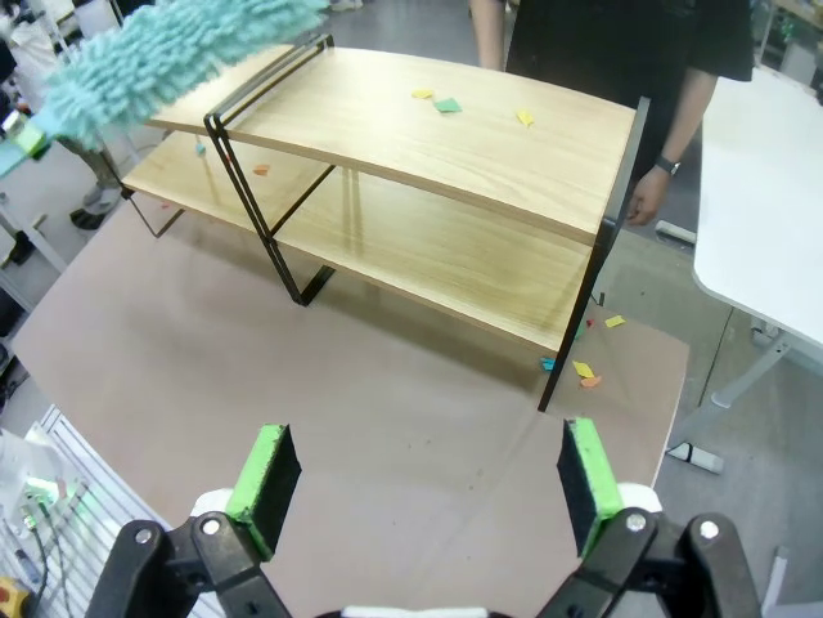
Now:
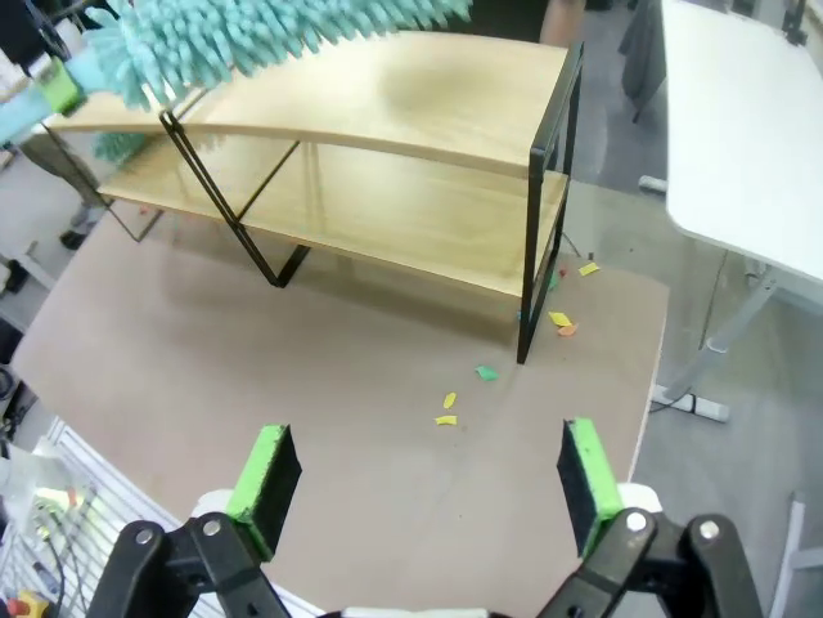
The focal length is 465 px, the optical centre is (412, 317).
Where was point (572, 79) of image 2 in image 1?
[638, 142]
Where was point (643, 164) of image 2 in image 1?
[662, 209]
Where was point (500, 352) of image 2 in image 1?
[522, 397]
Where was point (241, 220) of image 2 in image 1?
[274, 236]
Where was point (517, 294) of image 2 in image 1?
[554, 348]
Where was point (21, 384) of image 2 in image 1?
[14, 359]
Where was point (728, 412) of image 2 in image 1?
[722, 464]
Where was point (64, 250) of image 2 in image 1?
[74, 228]
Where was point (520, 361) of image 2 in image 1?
[541, 408]
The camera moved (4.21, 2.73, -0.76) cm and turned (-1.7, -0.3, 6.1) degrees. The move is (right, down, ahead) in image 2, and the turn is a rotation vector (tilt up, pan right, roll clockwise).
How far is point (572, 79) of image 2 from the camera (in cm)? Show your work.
Same point in image 1: (638, 142)
Lens distortion: too large to triangulate
Depth by eye: about 37.8 cm
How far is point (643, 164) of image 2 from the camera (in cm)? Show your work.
Same point in image 1: (662, 209)
Lens distortion: too large to triangulate
Depth by eye: about 186.0 cm
